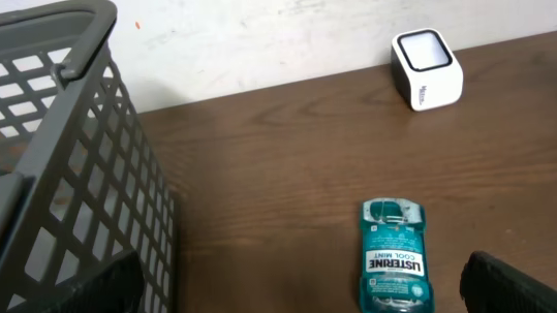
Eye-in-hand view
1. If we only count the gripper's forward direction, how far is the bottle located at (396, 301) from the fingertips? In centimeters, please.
15 centimeters
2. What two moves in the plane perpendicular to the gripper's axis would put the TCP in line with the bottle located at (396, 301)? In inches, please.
right: 4 inches and down: 8 inches
